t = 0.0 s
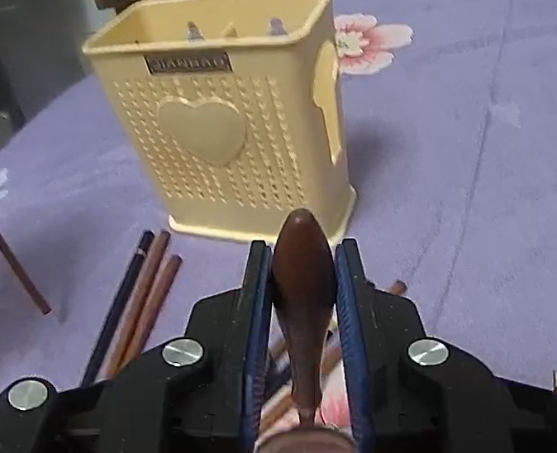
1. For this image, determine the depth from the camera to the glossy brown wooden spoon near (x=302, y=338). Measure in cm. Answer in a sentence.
Measured from the camera, the glossy brown wooden spoon near (x=302, y=338) is 12.0cm away.
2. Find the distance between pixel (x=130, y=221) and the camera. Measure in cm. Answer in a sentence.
Measured from the camera, pixel (x=130, y=221) is 39.2cm away.
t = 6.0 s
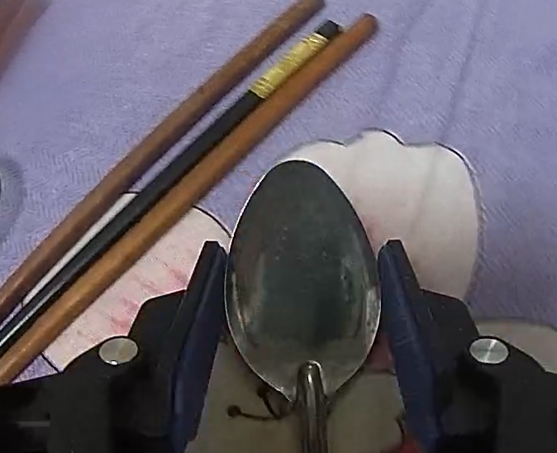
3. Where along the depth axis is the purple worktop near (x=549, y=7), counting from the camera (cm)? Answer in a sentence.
The distance between the lens and the purple worktop near (x=549, y=7) is 16.7cm.
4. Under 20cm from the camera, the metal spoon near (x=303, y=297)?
Yes
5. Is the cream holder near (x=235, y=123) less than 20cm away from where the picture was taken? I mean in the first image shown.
No
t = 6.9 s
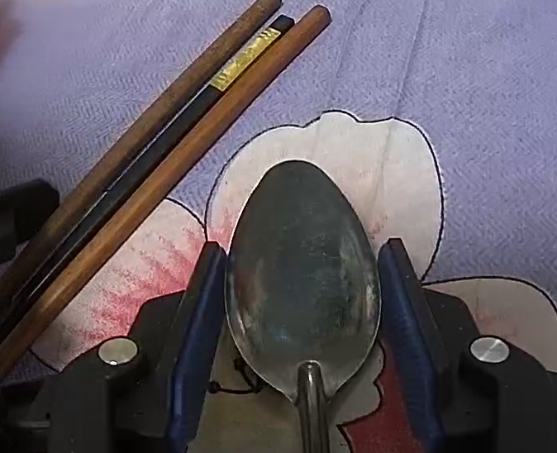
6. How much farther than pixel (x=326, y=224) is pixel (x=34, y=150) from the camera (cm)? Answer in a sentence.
Subtracting the depth of pixel (x=326, y=224) from that of pixel (x=34, y=150) gives 4.6cm.
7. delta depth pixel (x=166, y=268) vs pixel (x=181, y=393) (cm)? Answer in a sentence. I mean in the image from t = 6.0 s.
The extra depth of pixel (x=166, y=268) over pixel (x=181, y=393) is 5.8cm.
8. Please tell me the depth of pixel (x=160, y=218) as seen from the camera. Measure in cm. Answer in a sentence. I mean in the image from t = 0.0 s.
The camera is separated from pixel (x=160, y=218) by 38.7cm.
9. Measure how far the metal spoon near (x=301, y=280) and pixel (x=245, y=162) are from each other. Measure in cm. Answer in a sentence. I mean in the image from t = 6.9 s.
The distance separating the metal spoon near (x=301, y=280) and pixel (x=245, y=162) is roughly 5.1cm.
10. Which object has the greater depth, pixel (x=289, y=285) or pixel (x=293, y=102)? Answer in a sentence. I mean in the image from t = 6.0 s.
In terms of distance to the camera, between pixel (x=289, y=285) and pixel (x=293, y=102) the larger belongs to pixel (x=293, y=102).
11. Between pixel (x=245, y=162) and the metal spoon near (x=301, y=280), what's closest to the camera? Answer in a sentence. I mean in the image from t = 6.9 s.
Measured from the camera, the closer of pixel (x=245, y=162) and the metal spoon near (x=301, y=280) is the metal spoon near (x=301, y=280).
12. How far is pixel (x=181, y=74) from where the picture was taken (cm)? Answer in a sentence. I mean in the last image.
Relative to the camera, pixel (x=181, y=74) sits at a depth of 17.3cm.
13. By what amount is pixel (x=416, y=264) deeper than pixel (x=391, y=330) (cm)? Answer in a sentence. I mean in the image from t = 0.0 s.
Depth-wise, pixel (x=416, y=264) exceeds pixel (x=391, y=330) by 22.1cm.
